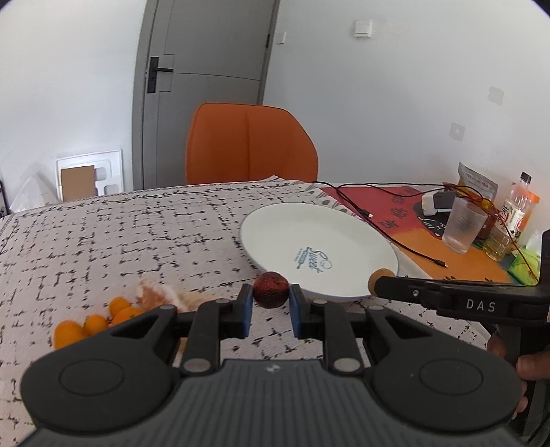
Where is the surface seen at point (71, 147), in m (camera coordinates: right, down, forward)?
(-1.251, -0.511, 1.162)

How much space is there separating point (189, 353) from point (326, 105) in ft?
4.33

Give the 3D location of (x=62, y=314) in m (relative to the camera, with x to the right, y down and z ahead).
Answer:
(-0.209, 0.085, 0.179)

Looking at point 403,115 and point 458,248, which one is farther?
point 403,115

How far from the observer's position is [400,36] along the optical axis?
0.71m

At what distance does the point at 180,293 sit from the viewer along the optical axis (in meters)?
0.24

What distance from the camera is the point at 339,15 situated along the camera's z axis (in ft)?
3.04

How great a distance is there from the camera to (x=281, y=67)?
142.4cm

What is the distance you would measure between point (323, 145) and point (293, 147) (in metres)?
0.44

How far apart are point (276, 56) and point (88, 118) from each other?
1.28 metres

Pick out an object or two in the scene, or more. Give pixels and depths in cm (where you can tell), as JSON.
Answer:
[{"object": "small dark red fruit", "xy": [271, 290], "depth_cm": 14.3}, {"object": "glass", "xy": [464, 225]}, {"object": "peeled citrus", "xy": [162, 297], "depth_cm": 19.6}, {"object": "white plate", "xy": [330, 237], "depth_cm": 38.1}, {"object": "orange chair", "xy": [249, 144], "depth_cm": 82.0}, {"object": "grey door", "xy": [203, 89], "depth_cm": 143.0}]

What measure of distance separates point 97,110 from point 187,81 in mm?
594

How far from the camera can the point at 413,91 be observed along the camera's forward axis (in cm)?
75.3

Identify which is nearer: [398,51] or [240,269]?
[240,269]

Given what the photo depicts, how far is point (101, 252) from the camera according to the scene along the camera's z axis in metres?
0.28

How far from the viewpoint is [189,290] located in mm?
258

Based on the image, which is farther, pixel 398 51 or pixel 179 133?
pixel 179 133

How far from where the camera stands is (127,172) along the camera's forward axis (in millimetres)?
1447
